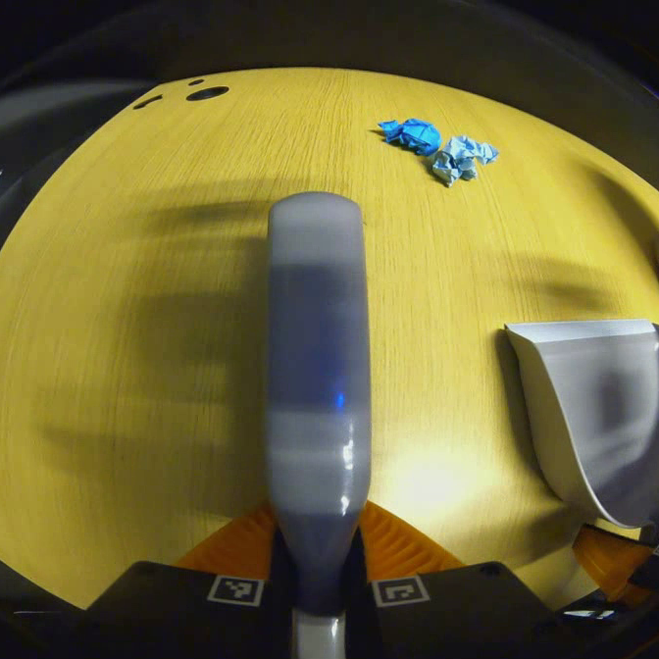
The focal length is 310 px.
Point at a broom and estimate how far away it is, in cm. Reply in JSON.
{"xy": [318, 372], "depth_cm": 8.7}
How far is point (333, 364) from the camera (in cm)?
8.8
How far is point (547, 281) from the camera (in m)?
0.178
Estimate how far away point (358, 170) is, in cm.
19.0
